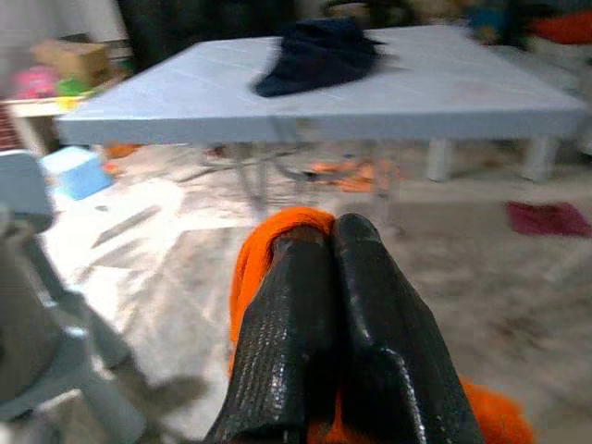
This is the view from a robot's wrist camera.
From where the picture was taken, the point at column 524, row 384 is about 89.5 cm away.
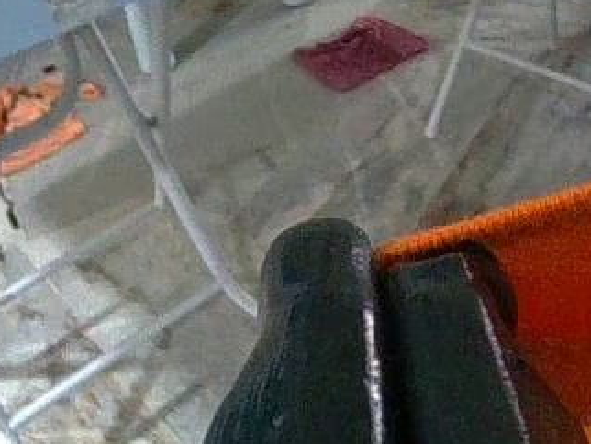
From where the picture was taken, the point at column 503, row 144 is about 136.9 cm away.
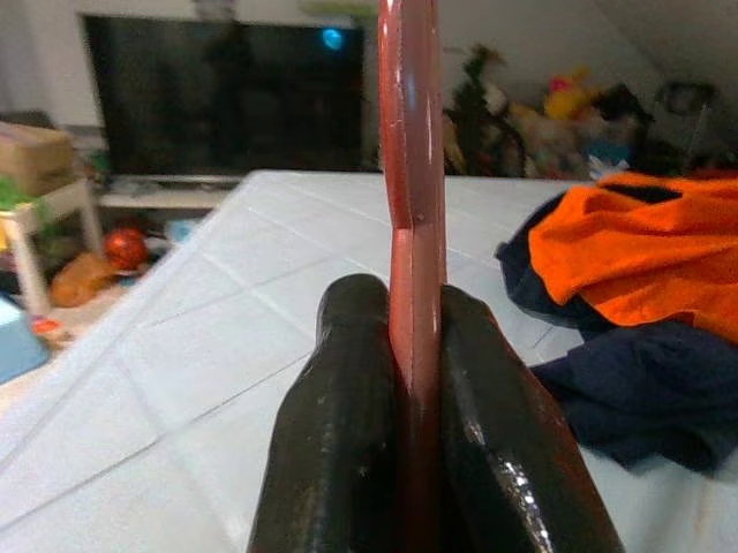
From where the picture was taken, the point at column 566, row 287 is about 34.1 cm away.
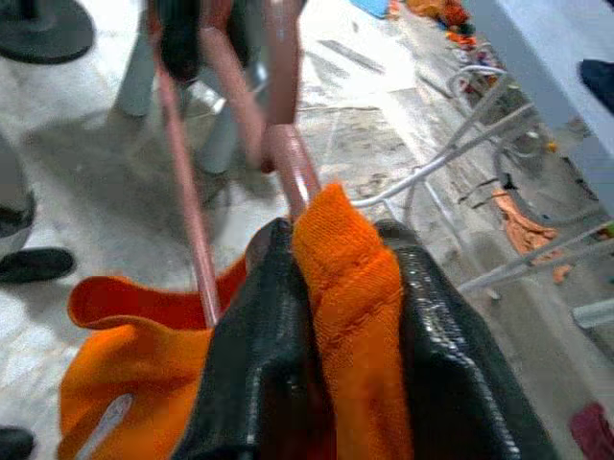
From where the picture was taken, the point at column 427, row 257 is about 6.8 cm away.
